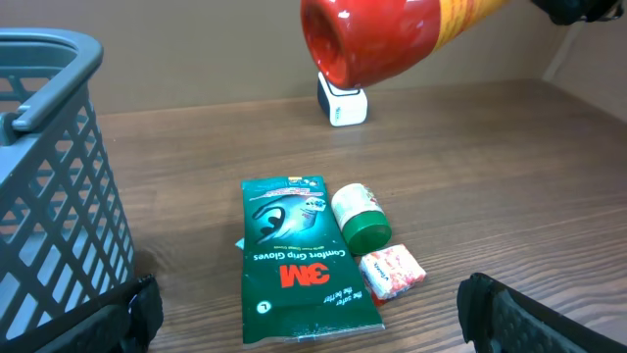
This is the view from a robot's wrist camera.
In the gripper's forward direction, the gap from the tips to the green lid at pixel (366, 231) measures 276 millimeters.
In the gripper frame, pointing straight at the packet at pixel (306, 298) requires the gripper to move down.
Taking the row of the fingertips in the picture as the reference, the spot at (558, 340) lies below it.
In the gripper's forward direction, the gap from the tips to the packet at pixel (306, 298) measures 178 millimeters.
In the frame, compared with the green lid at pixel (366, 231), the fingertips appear lower.
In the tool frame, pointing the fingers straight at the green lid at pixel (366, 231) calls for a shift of 69 millimeters right and 177 millimeters down.
